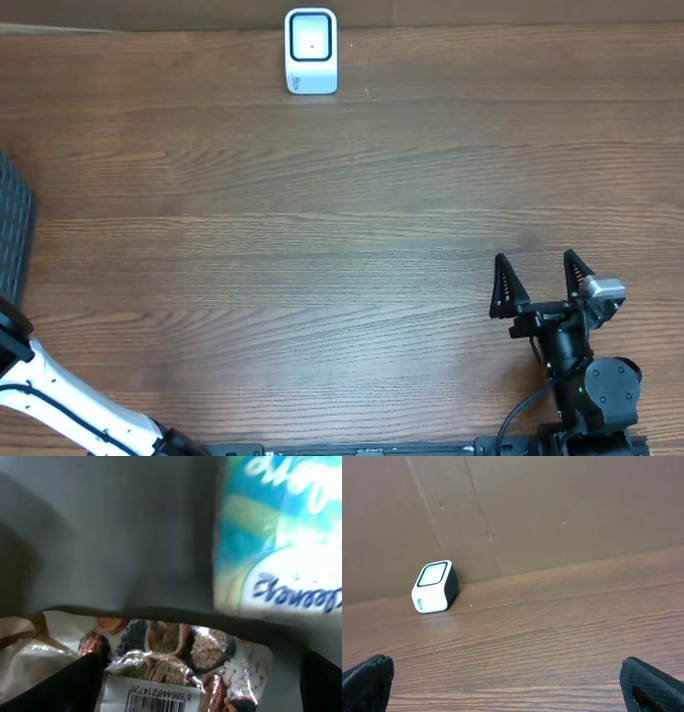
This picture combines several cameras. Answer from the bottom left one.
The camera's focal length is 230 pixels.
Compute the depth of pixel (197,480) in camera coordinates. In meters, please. 0.091
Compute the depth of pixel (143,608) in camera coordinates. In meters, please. 0.104
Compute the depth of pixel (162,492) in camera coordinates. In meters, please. 0.095
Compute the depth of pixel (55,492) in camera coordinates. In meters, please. 0.104
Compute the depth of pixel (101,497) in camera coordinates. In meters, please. 0.100
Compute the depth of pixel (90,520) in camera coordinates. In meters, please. 0.104
